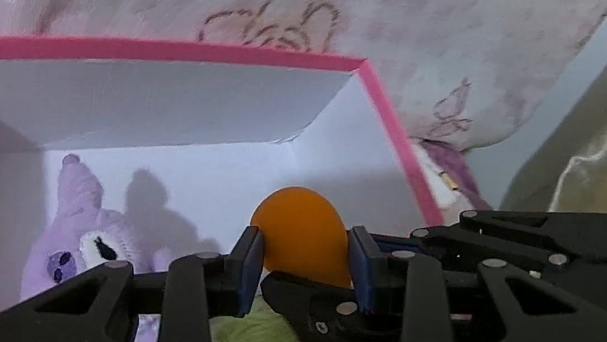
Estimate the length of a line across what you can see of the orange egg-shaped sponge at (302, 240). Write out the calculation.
Real span: about 3.3 cm
Edge pixels: (295, 275), (314, 192)
Apparent span = sqrt((314 - 295)^2 + (275 - 192)^2) = 85 px
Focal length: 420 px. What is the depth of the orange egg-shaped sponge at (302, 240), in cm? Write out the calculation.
Depth = focal length * real span / apparent span = 420 * 3.3 / 85 = 16.3 cm
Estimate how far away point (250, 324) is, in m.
0.198
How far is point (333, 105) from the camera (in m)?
0.306
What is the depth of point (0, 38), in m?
0.153
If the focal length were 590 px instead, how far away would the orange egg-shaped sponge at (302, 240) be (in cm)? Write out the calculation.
Depth = focal length * real span / apparent span = 590 * 3.3 / 85 = 22.9 cm
